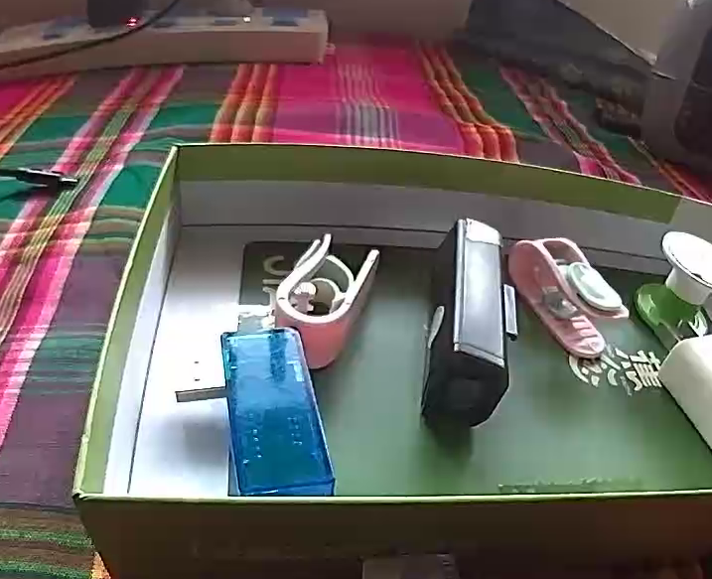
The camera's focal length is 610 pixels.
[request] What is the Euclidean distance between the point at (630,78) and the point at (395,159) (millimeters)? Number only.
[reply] 352
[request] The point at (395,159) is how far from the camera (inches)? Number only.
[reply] 8.8
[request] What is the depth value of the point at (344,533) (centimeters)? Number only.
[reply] 10.9
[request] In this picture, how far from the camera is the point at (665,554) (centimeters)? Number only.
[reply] 13.3
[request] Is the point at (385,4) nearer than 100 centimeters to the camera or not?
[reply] Yes.
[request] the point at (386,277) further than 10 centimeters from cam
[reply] Yes.
